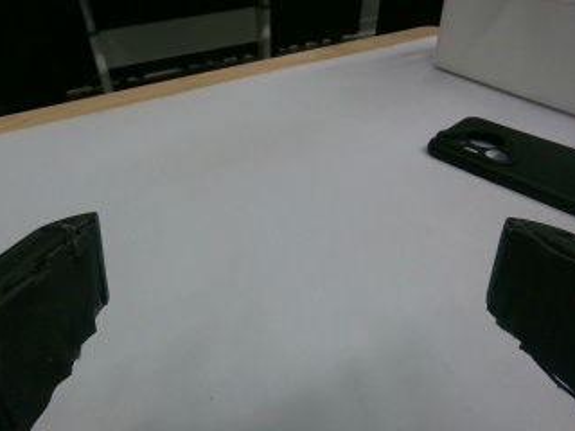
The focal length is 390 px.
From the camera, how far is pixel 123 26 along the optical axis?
149.5 cm

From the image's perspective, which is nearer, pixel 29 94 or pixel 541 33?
pixel 541 33

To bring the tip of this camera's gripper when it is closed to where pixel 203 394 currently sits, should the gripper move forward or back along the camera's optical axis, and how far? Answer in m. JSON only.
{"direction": "forward", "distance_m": 0.053}

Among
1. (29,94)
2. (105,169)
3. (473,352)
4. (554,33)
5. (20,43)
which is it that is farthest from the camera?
(29,94)

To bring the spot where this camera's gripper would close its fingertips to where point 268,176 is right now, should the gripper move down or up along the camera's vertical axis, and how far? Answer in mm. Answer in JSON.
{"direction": "up", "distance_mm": 36}

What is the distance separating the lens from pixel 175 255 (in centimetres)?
22.9

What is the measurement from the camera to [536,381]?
178 mm

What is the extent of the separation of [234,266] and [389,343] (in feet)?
0.302

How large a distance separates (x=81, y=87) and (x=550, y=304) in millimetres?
2135

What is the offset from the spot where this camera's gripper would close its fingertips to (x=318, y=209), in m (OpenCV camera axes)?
(0.018, -0.011, 0.154)

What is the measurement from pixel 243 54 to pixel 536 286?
2340mm

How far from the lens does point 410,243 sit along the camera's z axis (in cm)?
24.4

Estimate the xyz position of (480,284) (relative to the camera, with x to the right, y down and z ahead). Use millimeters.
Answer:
(105, 38, 220)

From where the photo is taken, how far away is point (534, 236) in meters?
0.082

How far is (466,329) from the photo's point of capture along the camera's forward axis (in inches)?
7.76

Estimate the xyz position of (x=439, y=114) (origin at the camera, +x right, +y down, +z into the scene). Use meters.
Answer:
(0.145, -0.098, 0.385)

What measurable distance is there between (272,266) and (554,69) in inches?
13.32

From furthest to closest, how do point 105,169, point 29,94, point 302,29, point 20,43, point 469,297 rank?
point 302,29 → point 29,94 → point 20,43 → point 105,169 → point 469,297

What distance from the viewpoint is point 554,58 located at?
0.372 m

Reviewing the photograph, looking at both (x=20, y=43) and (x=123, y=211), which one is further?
(x=20, y=43)

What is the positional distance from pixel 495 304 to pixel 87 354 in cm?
17.2

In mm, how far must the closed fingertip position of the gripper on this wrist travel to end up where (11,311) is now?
72

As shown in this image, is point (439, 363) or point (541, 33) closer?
point (439, 363)

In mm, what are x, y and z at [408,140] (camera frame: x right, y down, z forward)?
(103, -64, 343)

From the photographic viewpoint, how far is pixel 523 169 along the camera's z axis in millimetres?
291

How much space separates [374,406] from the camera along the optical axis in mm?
165

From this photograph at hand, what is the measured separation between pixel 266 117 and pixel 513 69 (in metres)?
0.253
